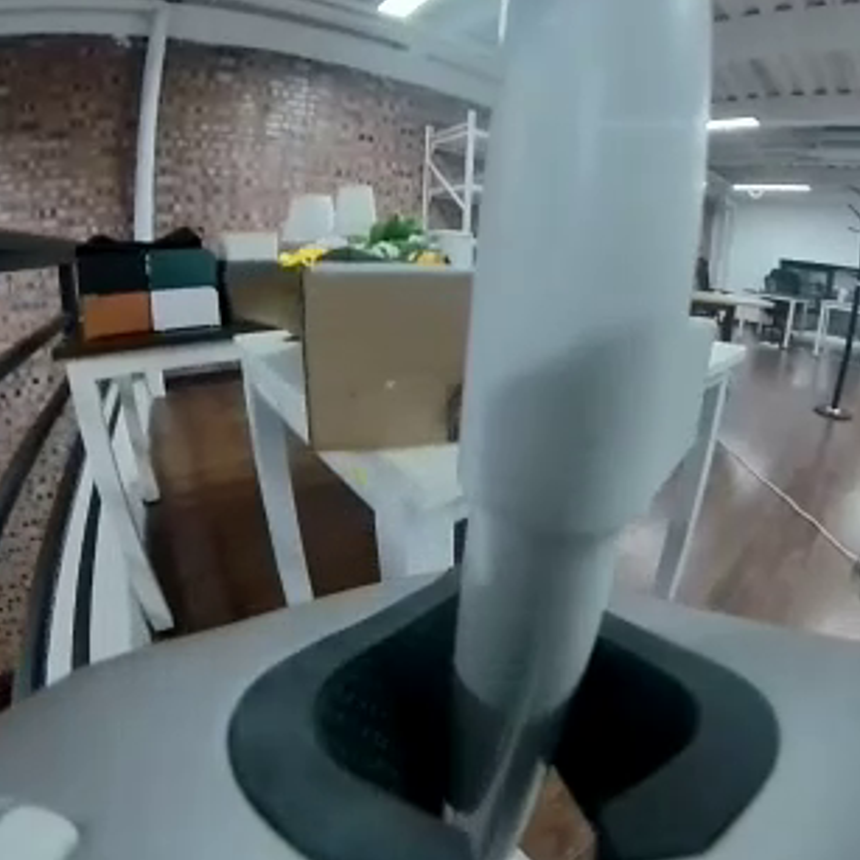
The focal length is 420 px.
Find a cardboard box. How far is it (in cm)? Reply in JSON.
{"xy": [382, 331], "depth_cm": 28.3}
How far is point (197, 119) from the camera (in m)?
2.036
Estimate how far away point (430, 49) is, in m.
2.644
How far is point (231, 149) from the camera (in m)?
2.233
